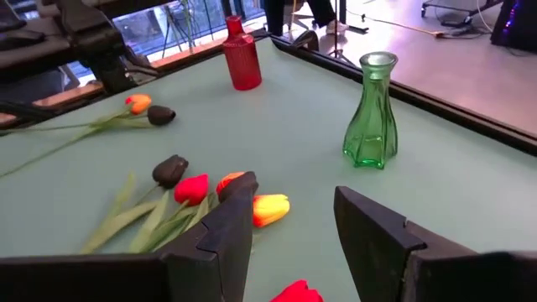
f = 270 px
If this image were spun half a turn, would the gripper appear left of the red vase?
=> Yes
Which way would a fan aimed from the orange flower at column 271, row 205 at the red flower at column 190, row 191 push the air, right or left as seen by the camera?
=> Left
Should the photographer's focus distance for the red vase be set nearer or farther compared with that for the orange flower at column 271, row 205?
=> Farther
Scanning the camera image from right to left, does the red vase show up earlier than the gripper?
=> No
